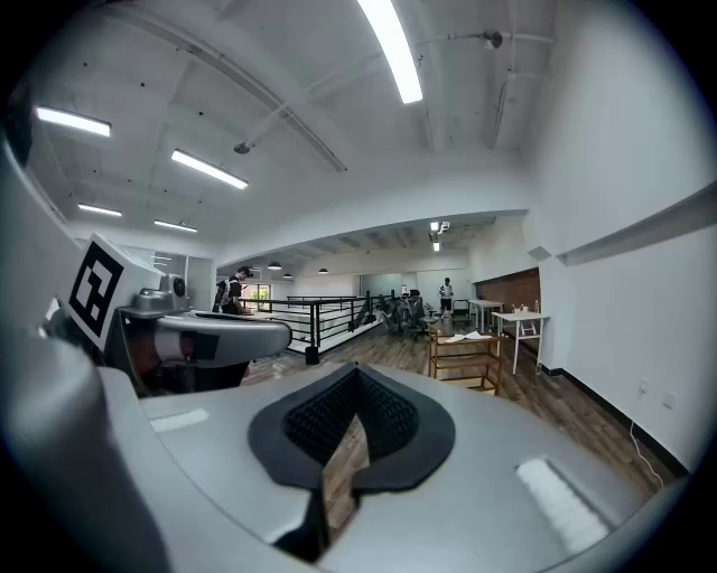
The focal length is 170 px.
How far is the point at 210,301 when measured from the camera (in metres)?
4.62

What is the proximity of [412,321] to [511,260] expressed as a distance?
2.56 metres

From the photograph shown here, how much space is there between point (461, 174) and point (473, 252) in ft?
14.00

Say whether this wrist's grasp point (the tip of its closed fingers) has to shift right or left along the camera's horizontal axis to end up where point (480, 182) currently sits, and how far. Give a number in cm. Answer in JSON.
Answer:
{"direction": "right", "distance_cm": 167.8}

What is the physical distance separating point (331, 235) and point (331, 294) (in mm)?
3109

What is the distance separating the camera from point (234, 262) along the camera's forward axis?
454.5 cm

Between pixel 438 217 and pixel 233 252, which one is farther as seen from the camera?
pixel 233 252

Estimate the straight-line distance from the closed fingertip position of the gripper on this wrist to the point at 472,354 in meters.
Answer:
2.02

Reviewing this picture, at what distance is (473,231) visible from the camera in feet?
15.94

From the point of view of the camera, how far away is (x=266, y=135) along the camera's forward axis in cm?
203.9

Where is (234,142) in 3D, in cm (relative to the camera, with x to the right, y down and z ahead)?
(-211.0, -233.9, 200.6)

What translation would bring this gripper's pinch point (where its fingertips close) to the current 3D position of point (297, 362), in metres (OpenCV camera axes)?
(-1.023, 1.338, 2.487)

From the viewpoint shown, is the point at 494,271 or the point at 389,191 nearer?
the point at 389,191

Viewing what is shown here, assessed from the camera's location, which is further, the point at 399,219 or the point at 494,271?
the point at 494,271

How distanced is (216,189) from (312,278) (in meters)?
3.91

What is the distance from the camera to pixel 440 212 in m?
2.08

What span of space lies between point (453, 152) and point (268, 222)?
13.356ft

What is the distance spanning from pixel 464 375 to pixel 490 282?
12.787 ft

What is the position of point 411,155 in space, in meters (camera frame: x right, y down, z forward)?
(0.845, -1.989, 2.271)

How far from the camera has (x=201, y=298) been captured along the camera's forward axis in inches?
169.68

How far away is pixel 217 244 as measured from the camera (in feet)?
15.77

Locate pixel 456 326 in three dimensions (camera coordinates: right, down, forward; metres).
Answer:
(3.138, 1.497, 4.885)

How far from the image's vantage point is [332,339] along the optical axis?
373.1 centimetres

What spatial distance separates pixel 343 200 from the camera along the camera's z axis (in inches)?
111.30

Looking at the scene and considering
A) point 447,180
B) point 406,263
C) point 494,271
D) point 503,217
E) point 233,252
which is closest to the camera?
point 447,180

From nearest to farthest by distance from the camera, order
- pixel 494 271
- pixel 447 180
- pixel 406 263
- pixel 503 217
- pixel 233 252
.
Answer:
pixel 447 180, pixel 503 217, pixel 494 271, pixel 233 252, pixel 406 263

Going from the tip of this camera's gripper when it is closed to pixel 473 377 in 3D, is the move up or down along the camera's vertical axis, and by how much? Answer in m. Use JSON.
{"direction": "down", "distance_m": 1.018}
